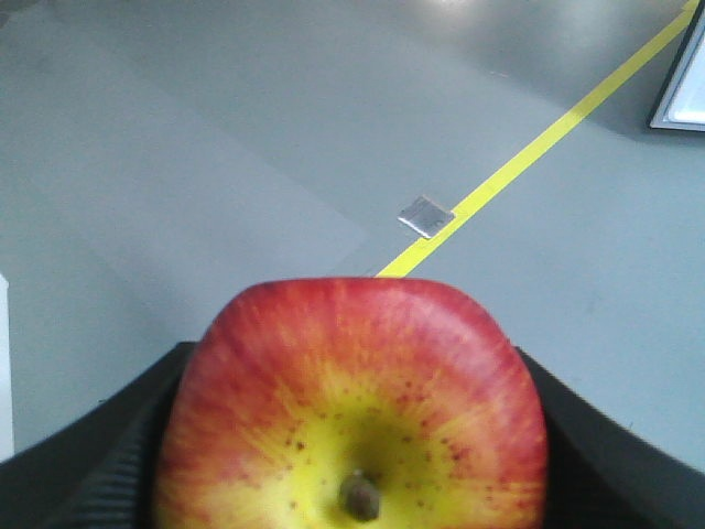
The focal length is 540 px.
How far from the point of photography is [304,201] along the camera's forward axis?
5.012 ft

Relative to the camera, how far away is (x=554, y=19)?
205.8cm

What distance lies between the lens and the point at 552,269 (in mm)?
1336

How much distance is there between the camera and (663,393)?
1127 mm

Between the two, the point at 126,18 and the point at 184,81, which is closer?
the point at 184,81

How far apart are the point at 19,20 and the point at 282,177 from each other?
154.9 cm

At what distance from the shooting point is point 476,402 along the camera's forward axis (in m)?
0.089

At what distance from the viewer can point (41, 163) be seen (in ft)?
5.528

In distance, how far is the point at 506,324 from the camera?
124.4cm

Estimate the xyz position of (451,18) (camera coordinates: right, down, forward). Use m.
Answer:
(0.380, -0.875, 2.103)

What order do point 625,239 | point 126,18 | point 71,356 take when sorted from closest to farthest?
point 71,356, point 625,239, point 126,18

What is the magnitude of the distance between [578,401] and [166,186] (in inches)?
63.50

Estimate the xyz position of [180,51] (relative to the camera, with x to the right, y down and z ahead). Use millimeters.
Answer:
(-641, -732, 2057)

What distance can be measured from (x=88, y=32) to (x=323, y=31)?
93.5cm

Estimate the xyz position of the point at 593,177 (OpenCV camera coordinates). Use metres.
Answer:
(0.669, -0.191, 1.524)

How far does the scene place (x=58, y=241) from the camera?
147.6cm

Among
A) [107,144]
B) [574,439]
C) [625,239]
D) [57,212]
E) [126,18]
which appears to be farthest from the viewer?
[126,18]

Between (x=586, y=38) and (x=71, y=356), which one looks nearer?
(x=71, y=356)

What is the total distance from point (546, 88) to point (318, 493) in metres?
1.905

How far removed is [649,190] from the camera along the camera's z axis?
4.864 ft

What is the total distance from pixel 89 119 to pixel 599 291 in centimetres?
162.4

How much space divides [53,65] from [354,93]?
3.745 feet

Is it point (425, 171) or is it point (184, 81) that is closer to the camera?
point (425, 171)
